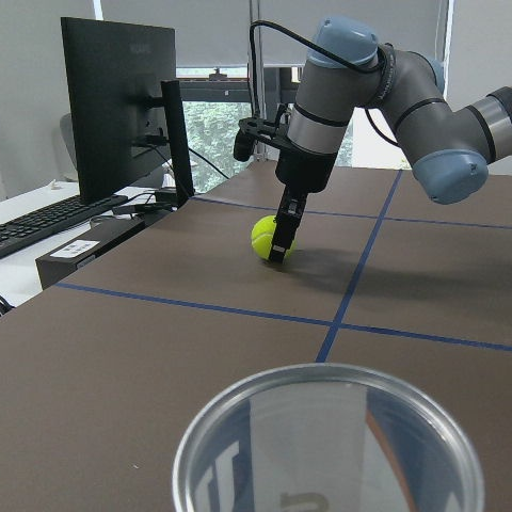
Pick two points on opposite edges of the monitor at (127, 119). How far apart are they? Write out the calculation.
Actual span ≈ 30.9 cm
Edges: (118, 22), (134, 181)
Apparent span = √((134 - 118)² + (181 - 22)²) = 160 px
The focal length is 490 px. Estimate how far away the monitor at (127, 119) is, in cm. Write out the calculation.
Distance = focal length × actual span / apparent span = 490 × 30.9 / 160 = 94.6 cm
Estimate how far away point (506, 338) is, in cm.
55.9
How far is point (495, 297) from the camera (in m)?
0.650
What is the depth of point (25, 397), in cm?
47.0
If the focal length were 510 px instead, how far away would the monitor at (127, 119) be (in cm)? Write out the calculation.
Distance = focal length × actual span / apparent span = 510 × 30.9 / 160 = 98.5 cm
